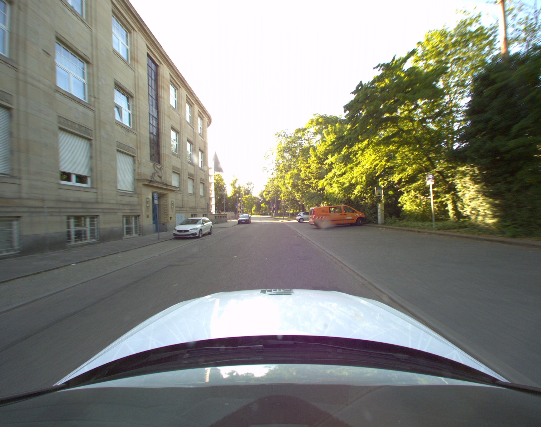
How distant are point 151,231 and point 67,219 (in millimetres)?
6083

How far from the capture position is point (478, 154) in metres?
7.86

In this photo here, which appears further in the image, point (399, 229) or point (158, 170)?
point (158, 170)

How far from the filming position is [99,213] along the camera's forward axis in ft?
36.9

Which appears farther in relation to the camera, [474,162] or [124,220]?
[124,220]

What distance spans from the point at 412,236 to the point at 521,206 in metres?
3.58

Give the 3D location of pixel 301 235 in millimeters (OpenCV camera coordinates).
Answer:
(1915, 1583, 14107)

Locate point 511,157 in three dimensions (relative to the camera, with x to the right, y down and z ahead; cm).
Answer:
(874, -201, 748)

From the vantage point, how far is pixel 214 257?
7.41 metres

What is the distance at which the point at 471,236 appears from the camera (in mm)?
8263

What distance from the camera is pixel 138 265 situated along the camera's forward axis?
22.5 ft

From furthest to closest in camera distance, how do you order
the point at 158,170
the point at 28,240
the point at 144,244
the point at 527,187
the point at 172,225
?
the point at 172,225 → the point at 158,170 → the point at 144,244 → the point at 28,240 → the point at 527,187

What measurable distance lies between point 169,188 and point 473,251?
19.6 m

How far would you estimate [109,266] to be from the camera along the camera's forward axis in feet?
22.1

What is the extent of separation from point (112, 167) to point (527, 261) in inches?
710

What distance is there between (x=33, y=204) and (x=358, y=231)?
16.3 meters

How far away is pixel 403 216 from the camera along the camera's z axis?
15411mm

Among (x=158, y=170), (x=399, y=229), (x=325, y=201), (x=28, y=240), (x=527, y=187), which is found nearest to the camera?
(x=527, y=187)

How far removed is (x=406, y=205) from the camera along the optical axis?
14.4 m

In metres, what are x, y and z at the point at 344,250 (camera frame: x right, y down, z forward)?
(2.71, 1.44, 7.81)

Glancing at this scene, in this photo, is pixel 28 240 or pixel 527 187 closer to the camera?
pixel 527 187

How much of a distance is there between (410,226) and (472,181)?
4674mm

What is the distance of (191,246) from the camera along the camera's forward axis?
1049 centimetres
